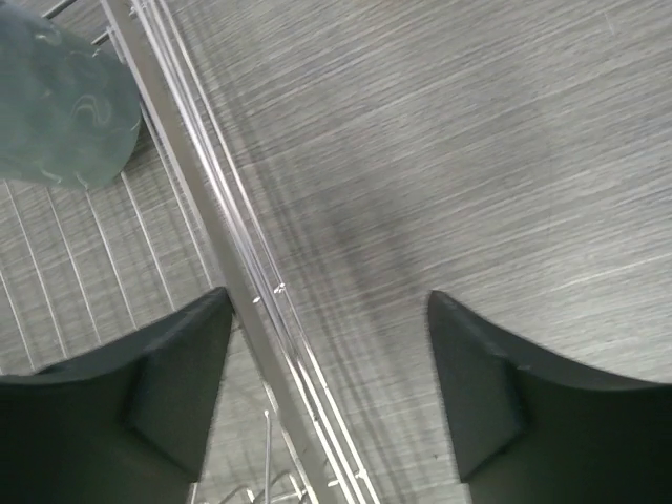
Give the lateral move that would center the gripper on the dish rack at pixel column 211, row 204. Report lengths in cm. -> 7.9 cm to the left
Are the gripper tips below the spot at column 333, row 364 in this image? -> no
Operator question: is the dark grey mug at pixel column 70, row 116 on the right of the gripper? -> no
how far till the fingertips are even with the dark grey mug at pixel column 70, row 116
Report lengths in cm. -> ~10.1 cm
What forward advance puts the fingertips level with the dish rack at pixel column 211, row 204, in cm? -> ~11.0 cm
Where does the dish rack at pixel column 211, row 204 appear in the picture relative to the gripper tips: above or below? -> above
